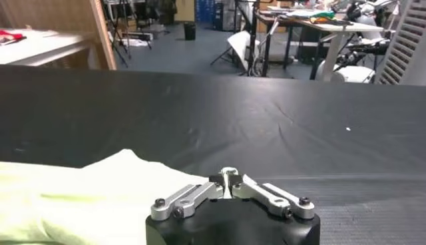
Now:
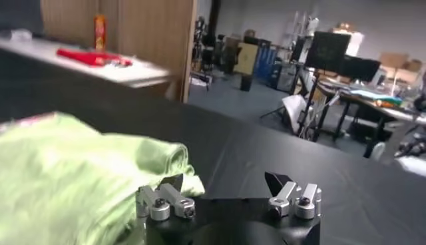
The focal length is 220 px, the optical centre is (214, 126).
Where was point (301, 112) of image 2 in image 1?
[246, 48]
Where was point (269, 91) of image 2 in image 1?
[216, 34]
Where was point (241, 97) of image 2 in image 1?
[188, 47]
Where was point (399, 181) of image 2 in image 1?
[320, 94]
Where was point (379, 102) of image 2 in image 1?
[313, 19]
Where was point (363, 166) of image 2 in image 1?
[286, 89]
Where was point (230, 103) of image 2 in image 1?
[177, 57]
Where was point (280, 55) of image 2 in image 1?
out of view
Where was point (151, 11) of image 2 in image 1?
out of view
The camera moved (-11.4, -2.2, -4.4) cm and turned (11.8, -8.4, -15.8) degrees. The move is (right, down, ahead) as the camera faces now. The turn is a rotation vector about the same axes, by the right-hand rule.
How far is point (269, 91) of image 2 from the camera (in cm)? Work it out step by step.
In image 1: (216, 34)
Lens distortion: small
With the camera's turn undone = (216, 34) rotated by (-11.8, 8.4, 15.8) degrees = (265, 90)
Shift in x = 265 − 269 = -4 px, too small to triangulate
Estimated depth ≈ 532.4 cm
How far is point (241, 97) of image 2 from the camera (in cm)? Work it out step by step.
In image 1: (188, 47)
Lens distortion: small
With the camera's turn undone = (188, 47) rotated by (-11.8, 8.4, 15.8) degrees = (236, 95)
Shift in x = 236 − 241 = -5 px, too small to triangulate
Estimated depth ≈ 410.3 cm
